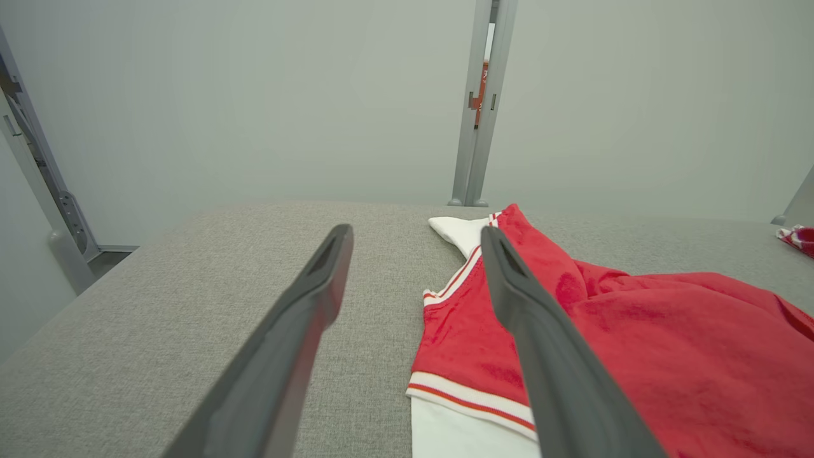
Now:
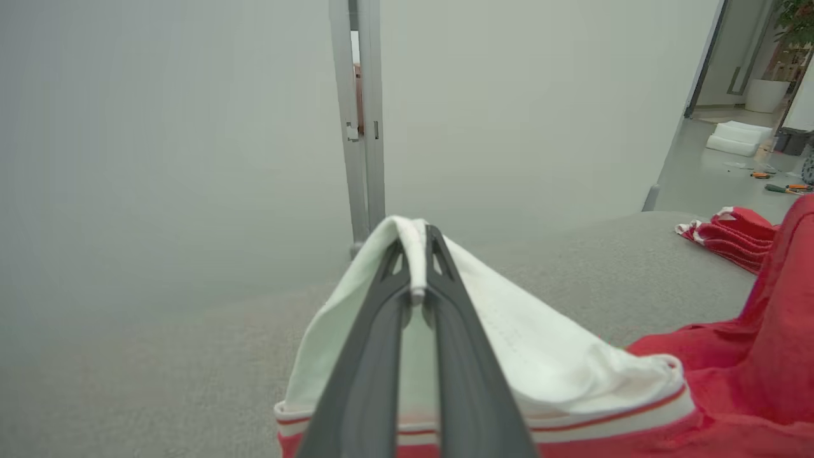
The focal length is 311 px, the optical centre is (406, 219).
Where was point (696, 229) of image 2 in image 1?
[795, 231]
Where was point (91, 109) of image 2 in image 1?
[292, 54]
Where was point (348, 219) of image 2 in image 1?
[451, 176]
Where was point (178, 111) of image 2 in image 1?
[348, 64]
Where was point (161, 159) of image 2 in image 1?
[328, 99]
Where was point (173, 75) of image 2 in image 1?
[351, 36]
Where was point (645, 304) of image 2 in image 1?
[715, 267]
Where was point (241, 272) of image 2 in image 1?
[359, 202]
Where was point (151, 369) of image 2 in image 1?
[321, 216]
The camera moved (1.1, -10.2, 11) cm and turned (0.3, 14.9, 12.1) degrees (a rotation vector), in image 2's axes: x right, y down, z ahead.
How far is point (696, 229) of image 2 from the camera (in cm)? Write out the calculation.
In image 1: (795, 231)
Lens distortion: too large to triangulate
Depth ≈ 44.3 cm
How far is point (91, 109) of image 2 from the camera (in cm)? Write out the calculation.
In image 1: (292, 54)
Lens distortion: too large to triangulate
Depth ≈ 43.5 cm
